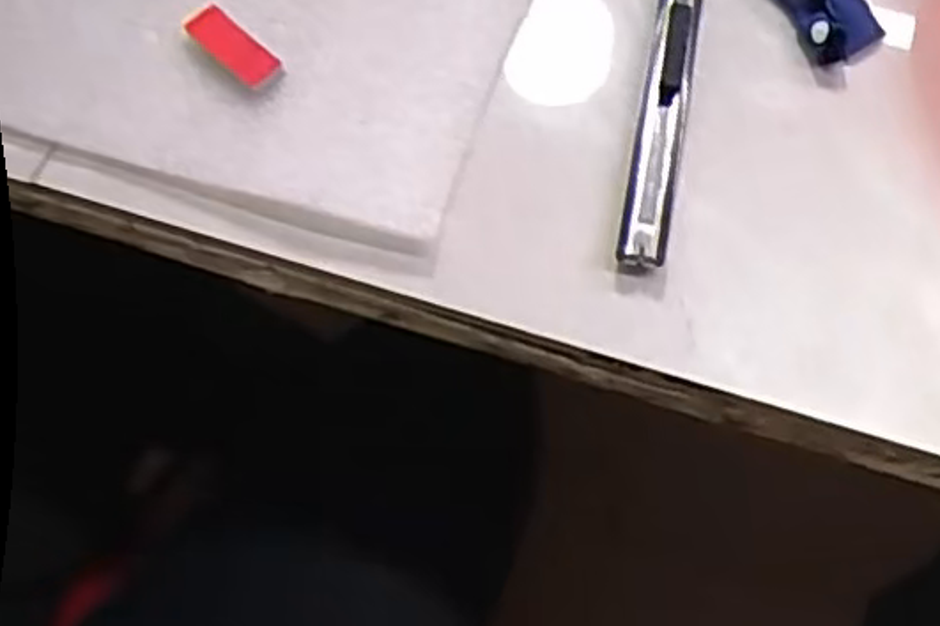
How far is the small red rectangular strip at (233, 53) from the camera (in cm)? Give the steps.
Edges: (192, 14), (273, 84)
Actual size ≈ 3.5 cm
Size in the image = √((273 - 192)² + (84 - 14)²) = 107 px
Focal length ≈ 1110 px
Depth = focal length × actual size / size in the image = 1110 × 3.5 / 107 = 36.3 cm
